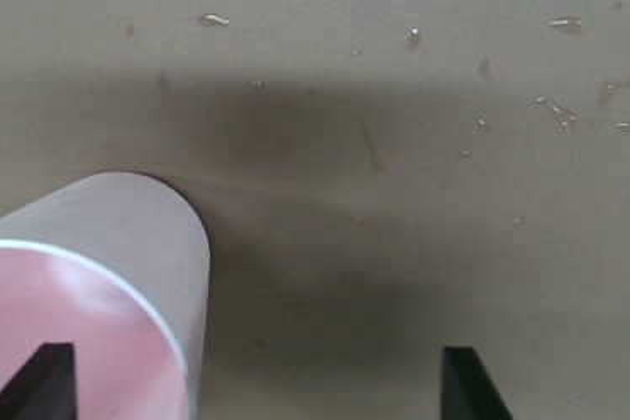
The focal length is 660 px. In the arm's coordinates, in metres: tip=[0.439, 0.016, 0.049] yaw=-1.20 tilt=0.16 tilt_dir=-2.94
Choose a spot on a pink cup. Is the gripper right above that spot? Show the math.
Pink cup: pixel (99, 268)
Going straight down, the gripper lands at: (275, 258)
Offset right in the picture: about -0.031 m
Offset up in the picture: about 0.036 m
Picture right, in the arm's axes = (cos(yaw), sin(yaw)) = (cos(-1.20), sin(-1.20)) = (0.362, -0.932)
Picture up, in the arm's axes = (-sin(yaw), cos(yaw)) = (0.932, 0.362)
Move = offset right * picture right + offset up * picture up = -0.031 * (0.362, -0.932) + 0.036 * (0.932, 0.362) = (0.022, 0.042) m
Goal = tip + move = (0.439, 0.016) + (0.022, 0.042) = (0.461, 0.058) m
Length of the move = sqrt(0.022^2 + 0.042^2) = 0.047 m
Lined up (within 0.02 m)? 0.047 >= 0.02, so no
